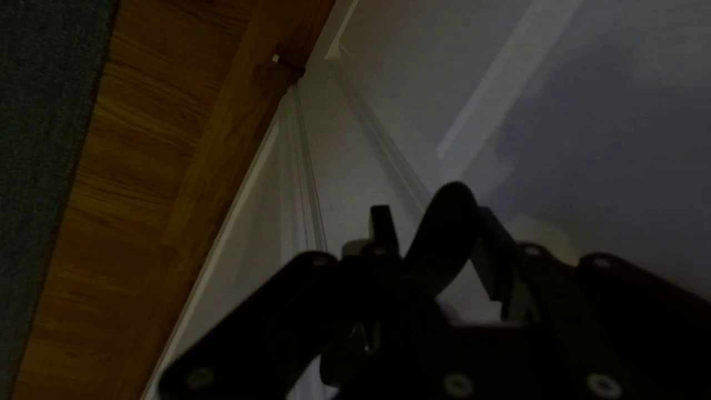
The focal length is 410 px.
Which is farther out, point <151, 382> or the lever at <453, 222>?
point <151, 382>
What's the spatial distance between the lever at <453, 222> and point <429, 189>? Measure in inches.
about 5.0 inches
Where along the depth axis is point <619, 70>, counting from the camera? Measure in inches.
about 7.3 inches
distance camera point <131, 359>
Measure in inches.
about 53.8 inches
